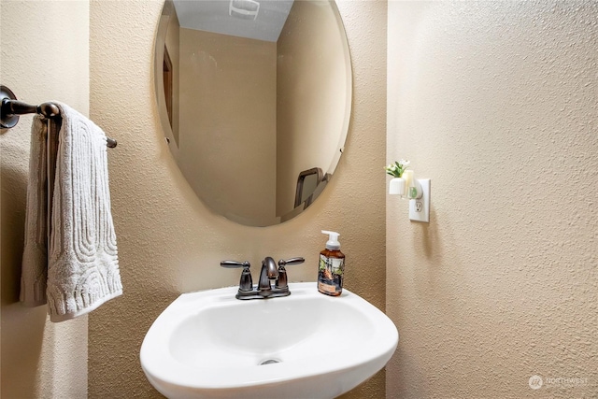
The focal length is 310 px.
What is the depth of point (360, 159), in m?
0.967
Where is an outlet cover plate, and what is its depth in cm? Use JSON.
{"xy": [421, 204], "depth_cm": 82.0}
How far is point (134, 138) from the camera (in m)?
0.809
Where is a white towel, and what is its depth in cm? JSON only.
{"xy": [69, 220], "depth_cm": 55.9}
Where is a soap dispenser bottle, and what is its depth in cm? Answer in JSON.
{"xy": [331, 266], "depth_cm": 82.9}
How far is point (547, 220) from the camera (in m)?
0.555
